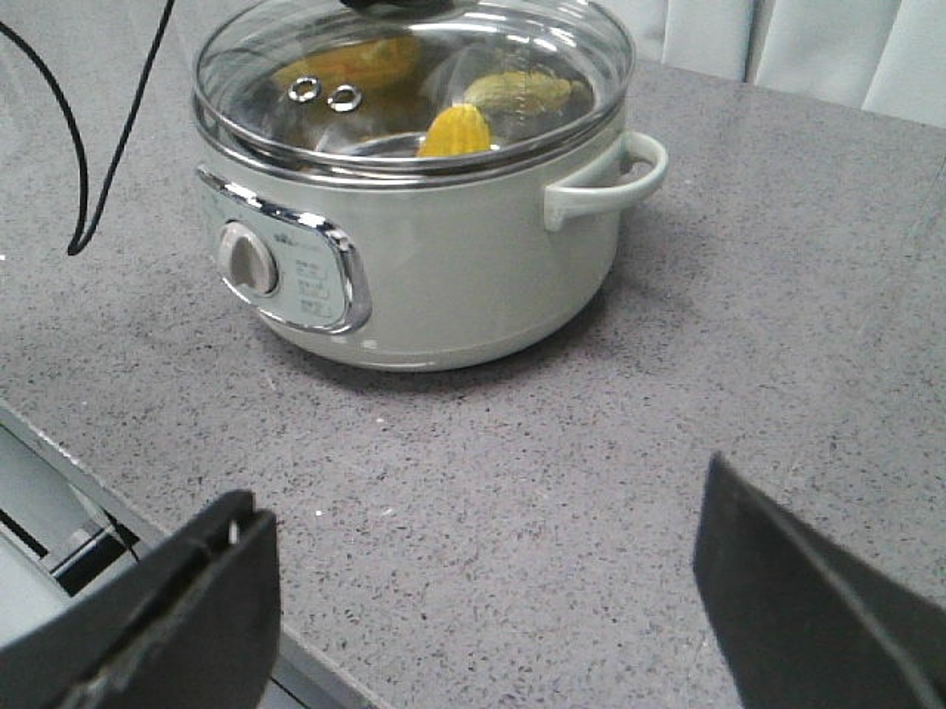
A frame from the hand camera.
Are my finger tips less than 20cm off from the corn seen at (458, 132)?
No
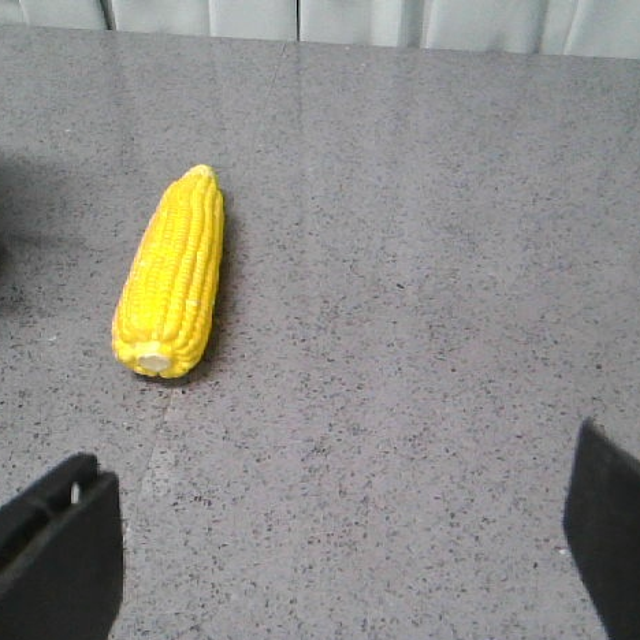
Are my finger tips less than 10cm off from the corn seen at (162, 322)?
No
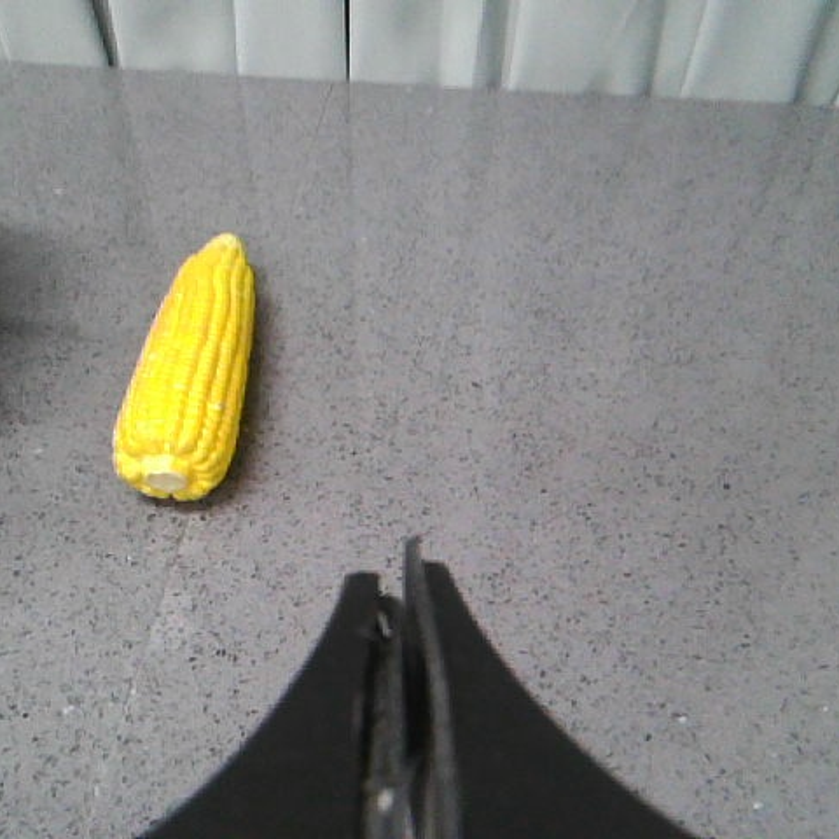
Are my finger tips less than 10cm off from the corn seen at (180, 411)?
No
